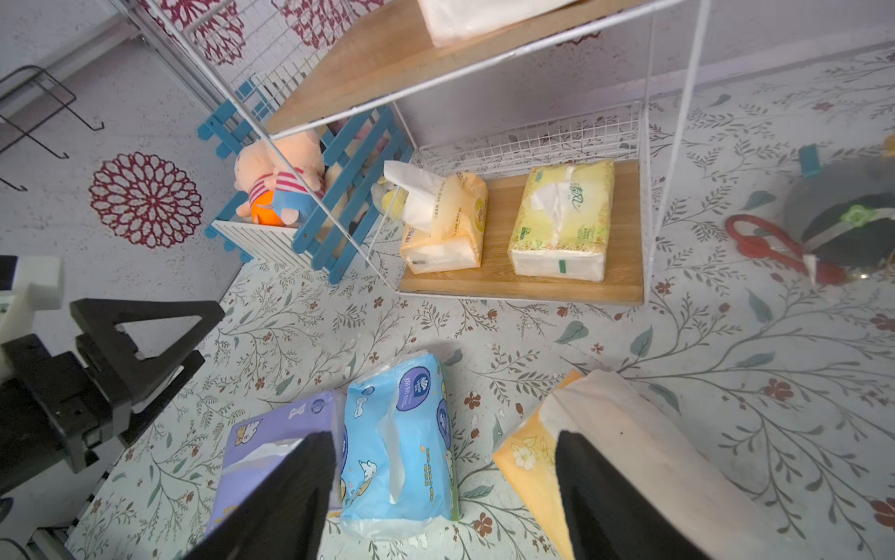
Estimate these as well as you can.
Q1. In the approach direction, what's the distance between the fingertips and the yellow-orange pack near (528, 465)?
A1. about 8.4 cm

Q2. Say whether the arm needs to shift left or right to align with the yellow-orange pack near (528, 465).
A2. right

